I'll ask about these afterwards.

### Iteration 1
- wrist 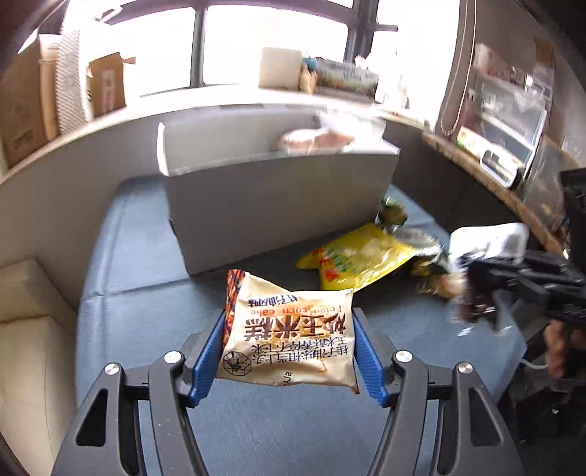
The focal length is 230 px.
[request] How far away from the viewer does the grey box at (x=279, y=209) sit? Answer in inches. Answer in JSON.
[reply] {"answer_in": 9.0}

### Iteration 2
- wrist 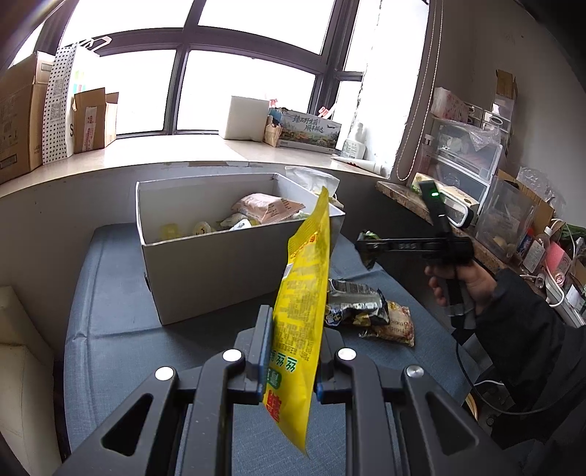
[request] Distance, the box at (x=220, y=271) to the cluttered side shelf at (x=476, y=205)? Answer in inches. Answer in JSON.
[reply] {"answer_in": 30.6}

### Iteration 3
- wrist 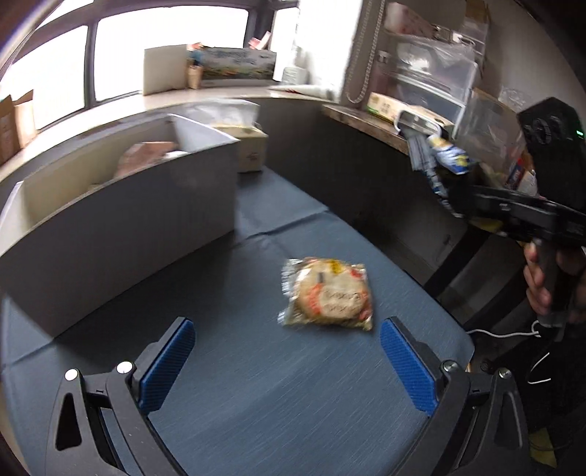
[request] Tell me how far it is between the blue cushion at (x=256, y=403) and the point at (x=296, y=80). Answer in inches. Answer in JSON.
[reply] {"answer_in": 32.9}
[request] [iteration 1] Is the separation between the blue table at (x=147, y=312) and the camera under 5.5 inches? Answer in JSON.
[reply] {"answer": false}
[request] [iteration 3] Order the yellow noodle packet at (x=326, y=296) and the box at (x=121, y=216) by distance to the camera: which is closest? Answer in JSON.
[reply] {"answer": "box"}
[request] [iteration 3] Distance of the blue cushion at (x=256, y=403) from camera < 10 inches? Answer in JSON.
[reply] {"answer": true}
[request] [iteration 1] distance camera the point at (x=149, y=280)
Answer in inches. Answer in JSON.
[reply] {"answer_in": 8.5}
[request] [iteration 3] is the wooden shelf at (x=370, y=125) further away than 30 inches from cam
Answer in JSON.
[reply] {"answer": false}
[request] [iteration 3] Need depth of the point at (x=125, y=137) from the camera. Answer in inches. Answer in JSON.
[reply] {"answer_in": 9.7}
